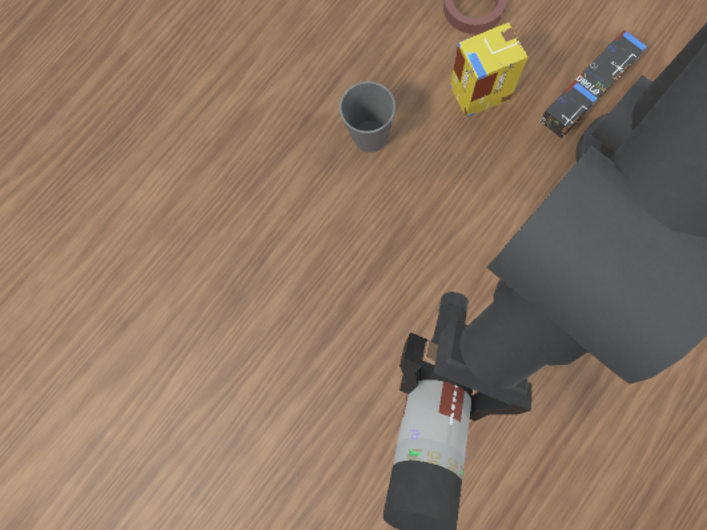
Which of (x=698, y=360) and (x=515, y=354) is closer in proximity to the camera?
(x=515, y=354)

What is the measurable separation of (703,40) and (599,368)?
0.45m

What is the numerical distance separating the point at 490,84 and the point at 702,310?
22.74 inches

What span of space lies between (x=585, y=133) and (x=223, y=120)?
1.893 feet

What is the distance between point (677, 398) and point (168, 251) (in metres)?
0.79

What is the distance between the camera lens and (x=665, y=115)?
0.980ft

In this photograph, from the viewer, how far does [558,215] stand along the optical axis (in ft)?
0.95

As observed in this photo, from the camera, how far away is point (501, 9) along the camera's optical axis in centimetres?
86.0

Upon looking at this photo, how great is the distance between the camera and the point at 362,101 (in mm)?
812

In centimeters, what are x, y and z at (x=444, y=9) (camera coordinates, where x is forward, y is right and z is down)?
(89.0, 15.4, -43.2)

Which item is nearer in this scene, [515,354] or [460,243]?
[515,354]

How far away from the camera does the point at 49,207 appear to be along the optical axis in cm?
88.2

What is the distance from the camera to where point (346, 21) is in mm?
904

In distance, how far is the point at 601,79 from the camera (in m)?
0.81

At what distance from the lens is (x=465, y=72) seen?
2.529 ft

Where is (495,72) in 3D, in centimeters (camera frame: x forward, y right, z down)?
(74.2, 20.1, -27.2)

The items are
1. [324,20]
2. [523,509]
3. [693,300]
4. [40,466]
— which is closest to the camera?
[693,300]
